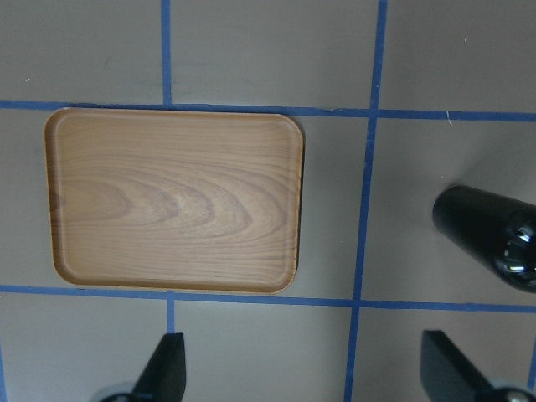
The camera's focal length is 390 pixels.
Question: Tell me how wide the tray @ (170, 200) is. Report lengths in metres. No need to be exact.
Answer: about 0.31 metres

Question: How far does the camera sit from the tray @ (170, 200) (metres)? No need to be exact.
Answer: about 0.48 metres

